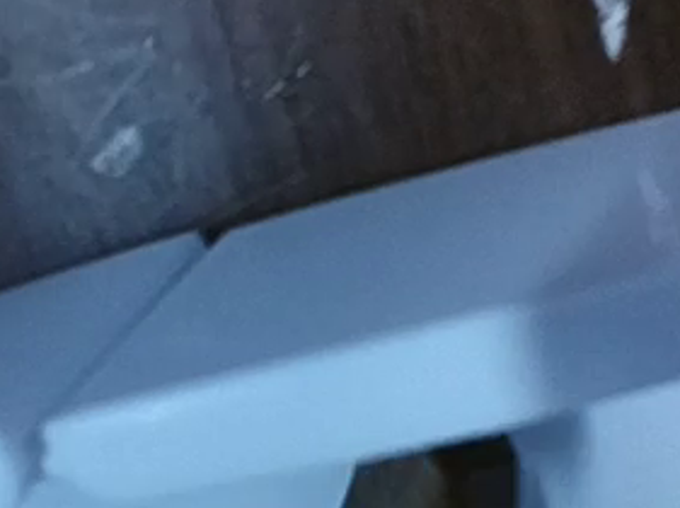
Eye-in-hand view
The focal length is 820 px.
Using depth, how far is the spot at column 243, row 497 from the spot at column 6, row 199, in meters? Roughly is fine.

My estimate is 0.04 m.

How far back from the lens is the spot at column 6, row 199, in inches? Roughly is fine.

That's 3 in.

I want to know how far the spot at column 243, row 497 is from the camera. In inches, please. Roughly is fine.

It's roughly 3 in from the lens.

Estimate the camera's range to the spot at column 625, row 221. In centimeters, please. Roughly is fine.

Approximately 4 cm.

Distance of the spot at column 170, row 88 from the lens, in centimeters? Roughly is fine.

Its depth is about 7 cm.

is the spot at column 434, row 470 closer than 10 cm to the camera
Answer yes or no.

Yes.

